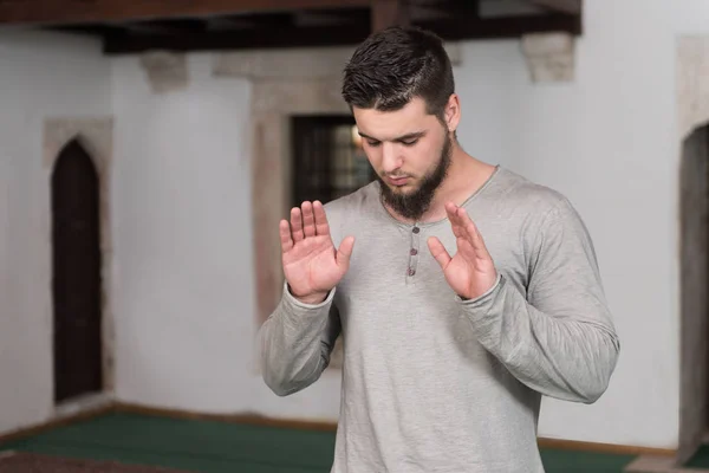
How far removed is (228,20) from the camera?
8219mm

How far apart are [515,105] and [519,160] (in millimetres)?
378

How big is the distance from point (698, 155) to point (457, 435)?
5.99 meters

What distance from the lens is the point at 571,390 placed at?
6.51 ft

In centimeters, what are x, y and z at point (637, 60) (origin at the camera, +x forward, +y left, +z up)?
(720, -182, 113)

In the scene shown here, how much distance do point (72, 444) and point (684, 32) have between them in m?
5.05

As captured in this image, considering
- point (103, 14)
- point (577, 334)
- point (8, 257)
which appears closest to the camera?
point (577, 334)

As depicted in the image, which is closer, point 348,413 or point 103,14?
point 348,413

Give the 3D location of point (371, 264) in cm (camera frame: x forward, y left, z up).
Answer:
(219, -3, -5)

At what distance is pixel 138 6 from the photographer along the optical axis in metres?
6.81

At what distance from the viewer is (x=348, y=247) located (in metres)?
2.05

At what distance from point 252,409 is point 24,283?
197 centimetres

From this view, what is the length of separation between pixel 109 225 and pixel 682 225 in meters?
4.60

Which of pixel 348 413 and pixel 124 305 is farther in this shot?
pixel 124 305

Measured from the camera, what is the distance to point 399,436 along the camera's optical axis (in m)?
2.08

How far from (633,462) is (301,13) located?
381 cm

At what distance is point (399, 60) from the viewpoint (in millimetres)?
2049

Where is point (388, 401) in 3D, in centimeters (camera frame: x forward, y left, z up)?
(209, -6, -31)

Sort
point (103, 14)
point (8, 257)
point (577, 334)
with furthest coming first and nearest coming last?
point (8, 257), point (103, 14), point (577, 334)

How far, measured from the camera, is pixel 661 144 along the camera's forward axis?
7180 millimetres

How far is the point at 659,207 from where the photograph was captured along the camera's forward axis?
722 centimetres

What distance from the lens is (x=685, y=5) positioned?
707 centimetres

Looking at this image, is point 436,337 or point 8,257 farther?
point 8,257
